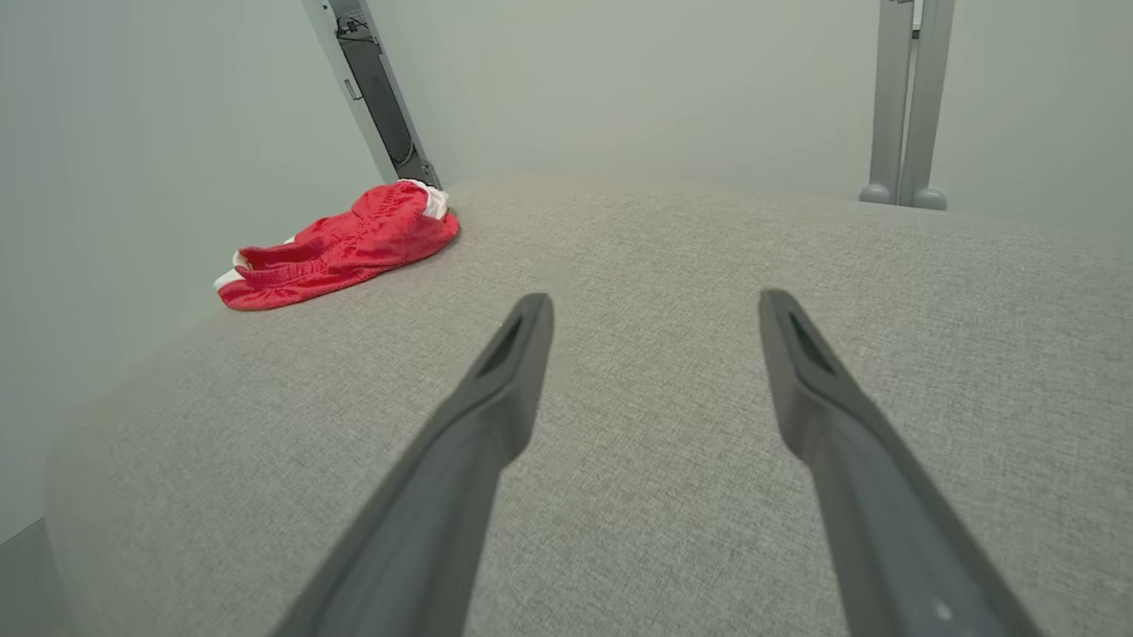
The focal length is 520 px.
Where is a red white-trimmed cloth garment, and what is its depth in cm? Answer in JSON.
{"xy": [397, 227], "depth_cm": 41.5}
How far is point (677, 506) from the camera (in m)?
0.20
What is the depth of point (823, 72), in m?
0.67
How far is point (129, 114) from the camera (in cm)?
66.1
